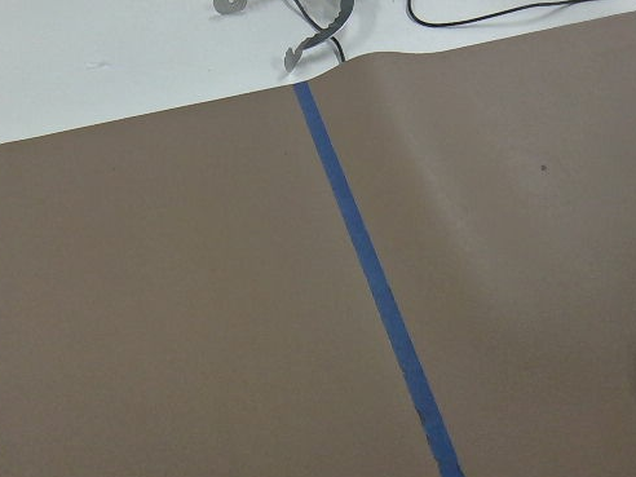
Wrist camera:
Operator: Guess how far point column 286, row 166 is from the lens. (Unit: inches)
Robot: Looks like 14.4 inches.
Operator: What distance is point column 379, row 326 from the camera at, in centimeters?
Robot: Around 30.5 centimeters.
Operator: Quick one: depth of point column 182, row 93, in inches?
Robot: Roughly 21.8 inches from the viewpoint.
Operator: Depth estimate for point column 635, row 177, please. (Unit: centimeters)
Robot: Roughly 35.4 centimeters from the viewpoint.
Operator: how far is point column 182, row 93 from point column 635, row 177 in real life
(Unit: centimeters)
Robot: I'd say 38.2 centimeters.
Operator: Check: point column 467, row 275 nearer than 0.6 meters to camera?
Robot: yes
